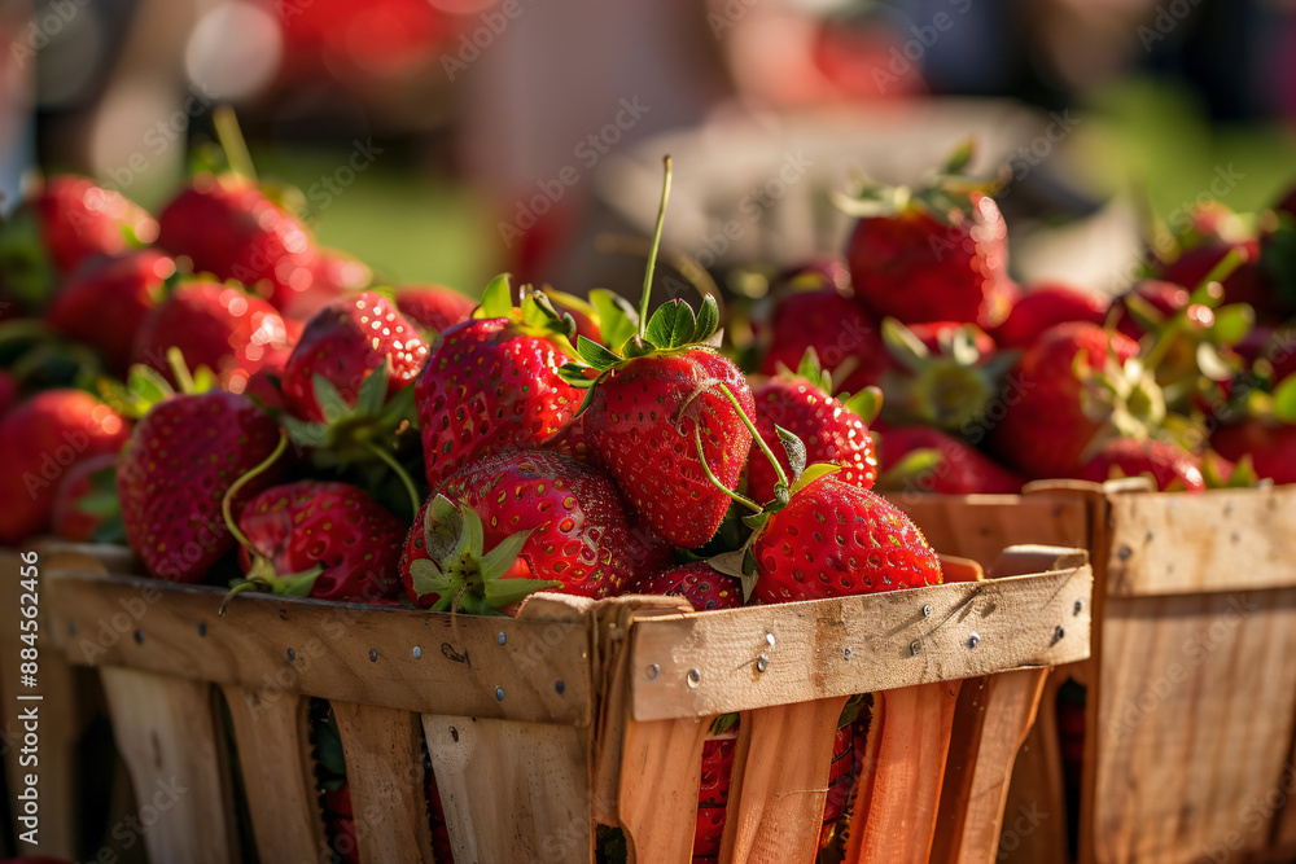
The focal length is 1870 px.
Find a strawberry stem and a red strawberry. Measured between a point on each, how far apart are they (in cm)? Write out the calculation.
Strawberry stem: pixel (653, 253), depth ≈ 34.2 cm
Red strawberry: pixel (538, 511), depth ≈ 33.3 cm
Difference in the image plane ≈ 5.1 cm
Depth difference = 34.2 − 33.3 = 0.9 cm
Distance = √(difference in the image plane² + depth difference²) = √(5.1² + 0.9²) = 5.2 cm
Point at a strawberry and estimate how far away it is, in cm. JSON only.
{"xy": [668, 409], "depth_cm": 33.6}
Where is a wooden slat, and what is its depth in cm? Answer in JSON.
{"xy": [328, 649], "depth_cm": 34.6}
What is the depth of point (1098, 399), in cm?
45.5
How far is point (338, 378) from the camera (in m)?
0.382
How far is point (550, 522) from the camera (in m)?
0.333
